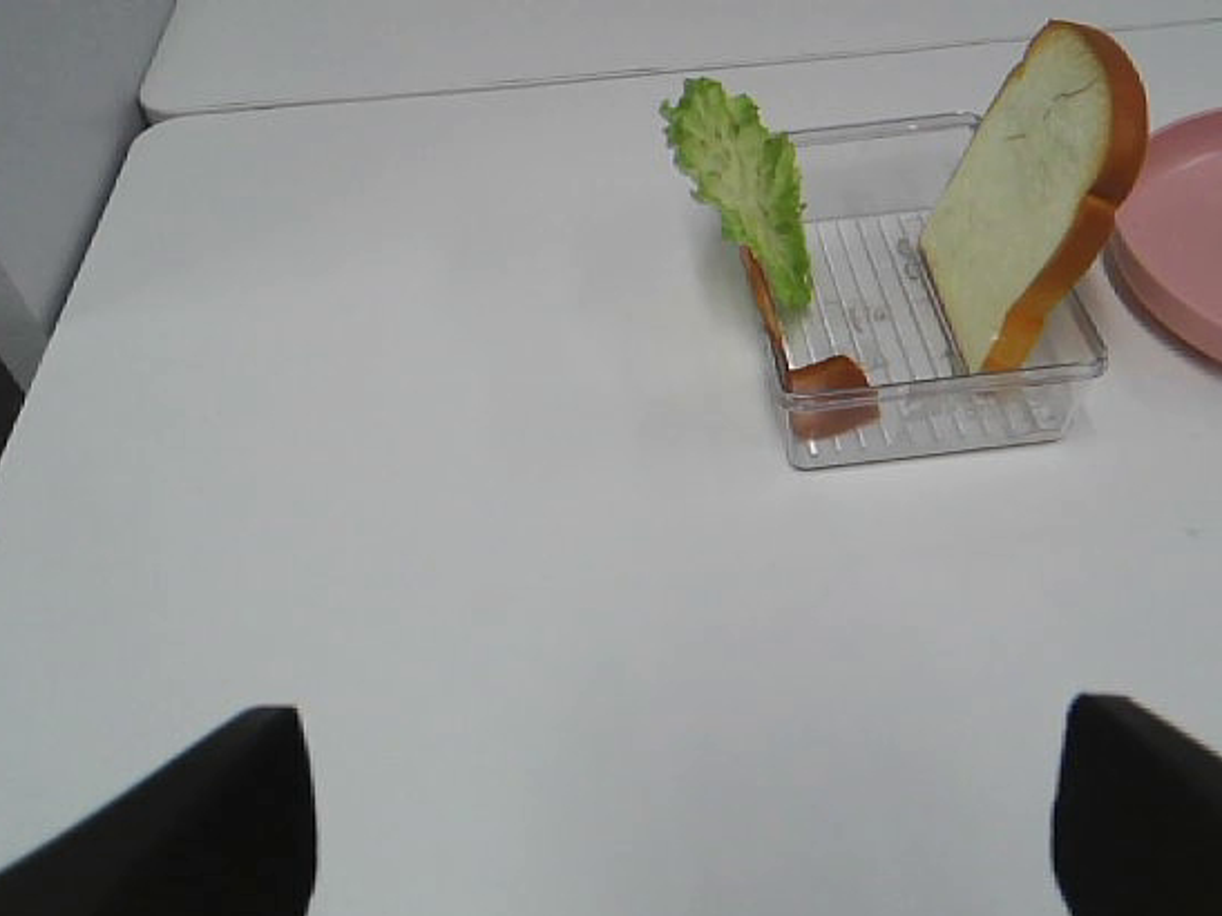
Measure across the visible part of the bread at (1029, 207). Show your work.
Real size ≈ 13.7 cm
Edge pixels: (957, 342), (1117, 45)
Size in the image = √((1117 − 957)² + (342 − 45)²) = 337 px
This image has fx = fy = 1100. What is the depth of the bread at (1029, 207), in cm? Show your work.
Distance from the camera = focal length × real size / size in the image = 1100 × 13.7 / 337 = 44.7 cm
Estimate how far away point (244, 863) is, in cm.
10.3
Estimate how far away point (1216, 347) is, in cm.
49.4
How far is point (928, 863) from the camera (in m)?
0.361
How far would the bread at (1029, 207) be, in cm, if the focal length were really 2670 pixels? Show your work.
Distance from the camera = focal length × real size / size in the image = 2670 × 13.7 / 337 = 108.5 cm
